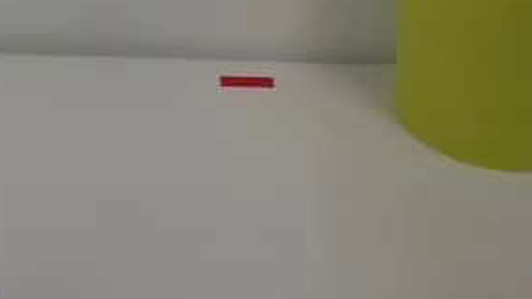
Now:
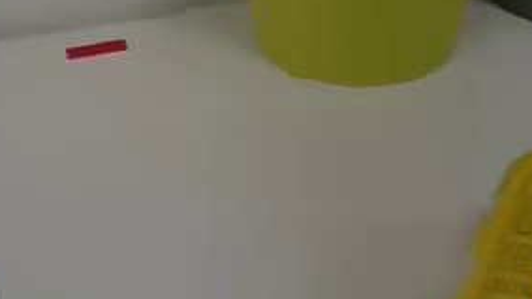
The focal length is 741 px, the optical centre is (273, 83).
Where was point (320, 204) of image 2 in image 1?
[418, 266]
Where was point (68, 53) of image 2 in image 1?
[221, 81]
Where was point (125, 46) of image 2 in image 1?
[272, 84]
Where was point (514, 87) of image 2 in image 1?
out of view
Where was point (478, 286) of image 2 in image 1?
out of view
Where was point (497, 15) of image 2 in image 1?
out of view
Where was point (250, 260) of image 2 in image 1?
out of view
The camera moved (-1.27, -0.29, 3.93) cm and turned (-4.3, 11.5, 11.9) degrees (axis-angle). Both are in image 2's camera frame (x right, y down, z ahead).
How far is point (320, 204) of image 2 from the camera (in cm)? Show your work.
Same point in image 1: (418, 266)
Lens distortion: small
Without the rotation = (418, 266) rotated by (4.3, -11.5, -11.9) degrees = (295, 187)
Parallax in x = 295 - 320 = -25 px
Pixels from centre = 295 - 273 = 22 px
Depth = (focal length × move right - pixels from centre × move ahead) / parallax = (741 × (-1.27) - 22 × 3.93) / (-25) = (-941.07 - 86.46) / (-25) = -1027.53 / (-25) = 41.1 cm
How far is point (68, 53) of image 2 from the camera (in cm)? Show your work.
Same point in image 1: (221, 81)
Lens distortion: small
Without the rotation = (221, 81) rotated by (4.3, -11.5, -11.9) degrees = (63, 51)
Parallax in x = 63 - 68 = -5 px, too small to triangulate
Estimated depth ≈ 57.5 cm
